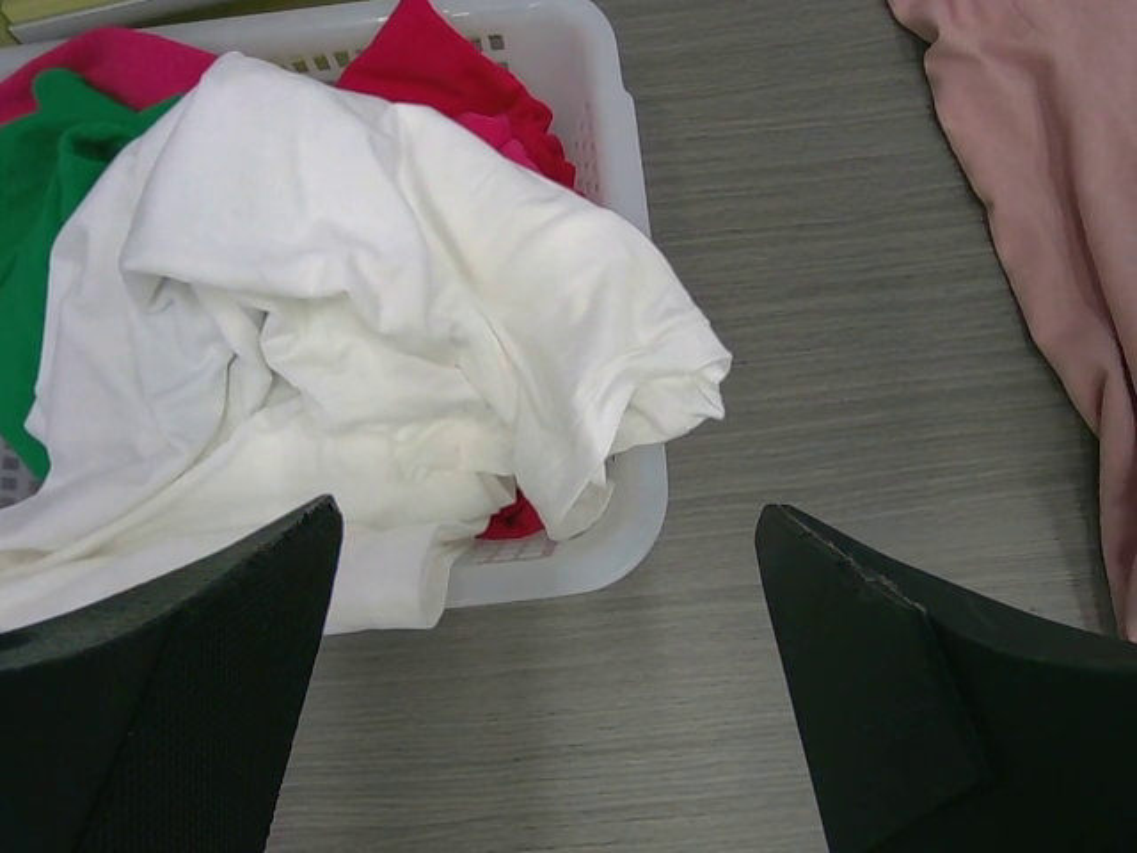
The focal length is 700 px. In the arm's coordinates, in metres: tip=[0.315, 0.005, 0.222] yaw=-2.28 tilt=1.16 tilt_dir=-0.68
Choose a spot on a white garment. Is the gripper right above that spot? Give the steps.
White garment: pixel (313, 294)
Where the gripper would land: (579, 560)
Error right in the image ≈ -0.082 m
Error up in the image ≈ 0.081 m
Image right, in the arm's axes = (cos(yaw), sin(yaw)) = (cos(-2.28), sin(-2.28)) = (-0.651, -0.759)
Image up, in the arm's axes = (-sin(yaw), cos(yaw)) = (0.759, -0.651)
Move = error right × image right + error up × image up = -0.082 × (-0.651, -0.759) + 0.081 × (0.759, -0.651) = (0.115, 0.010) m
Goal = tip + move = (0.315, 0.005) + (0.115, 0.010) = (0.430, 0.015) m
Length of the move = √(0.115² + 0.010²) = 0.115 m
Lined up (within 0.02 m)? 0.115 ≥ 0.02, so no
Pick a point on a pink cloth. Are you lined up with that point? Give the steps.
Pink cloth: pixel (1033, 79)
Where the gripper would land: (579, 560)
Error right in the image ≈ 0.248 m
Error up in the image ≈ 0.264 m
Image right, in the arm's axes = (cos(yaw), sin(yaw)) = (cos(-2.28), sin(-2.28)) = (-0.651, -0.759)
Image up, in the arm's axes = (-sin(yaw), cos(yaw)) = (0.759, -0.651)
Move = error right × image right + error up × image up = 0.248 × (-0.651, -0.759) + 0.264 × (0.759, -0.651) = (0.039, -0.360) m
Goal = tip + move = (0.315, 0.005) + (0.039, -0.360) = (0.354, -0.355) m
Length of the move = √(0.039² + (-0.360)²) = 0.362 m
Lined up (within 0.02 m)? 0.362 ≥ 0.02, so no
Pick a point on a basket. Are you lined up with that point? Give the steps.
Basket: pixel (555, 43)
Where the gripper would land: (579, 560)
Error right in the image ≈ -0.009 m
Error up in the image ≈ 0.230 m
Image right, in the arm's axes = (cos(yaw), sin(yaw)) = (cos(-2.28), sin(-2.28)) = (-0.651, -0.759)
Image up, in the arm's axes = (-sin(yaw), cos(yaw)) = (0.759, -0.651)
Move = error right × image right + error up × image up = -0.009 × (-0.651, -0.759) + 0.230 × (0.759, -0.651) = (0.180, -0.143) m
Goal = tip + move = (0.315, 0.005) + (0.180, -0.143) = (0.495, -0.138) m
Length of the move = √(0.180² + (-0.143)²) = 0.230 m
Lined up (within 0.02 m)? 0.230 ≥ 0.02, so no
